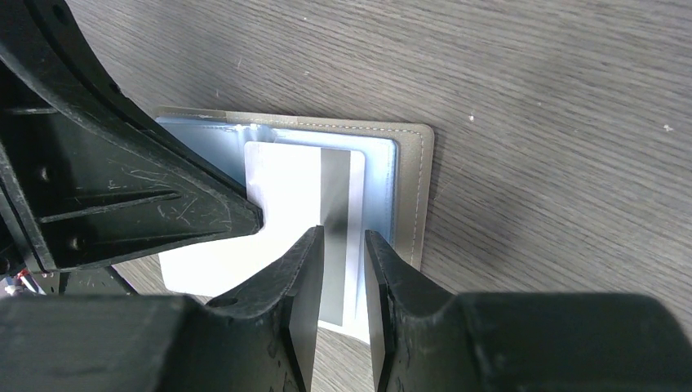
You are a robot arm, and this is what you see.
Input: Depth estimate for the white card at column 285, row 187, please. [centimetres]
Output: 16.4 centimetres.
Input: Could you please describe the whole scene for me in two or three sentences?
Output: A white card with a grey stripe rests on a flat, stitched item with a light blue surface and a greyish-beige border, which looks like a wallet or card holder. It lies on a grey surface with a wood-grain pattern. Black gripper parts reach into the view from the left and from the bottom edge.
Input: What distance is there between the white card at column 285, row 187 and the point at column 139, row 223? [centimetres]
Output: 6.3 centimetres.
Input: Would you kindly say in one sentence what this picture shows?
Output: It shows a black gripper over a white card with a grey stripe, which lies on a stitched, wallet-like item on a grey wood-grain surface.
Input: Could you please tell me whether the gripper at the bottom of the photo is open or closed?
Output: Slightly open.
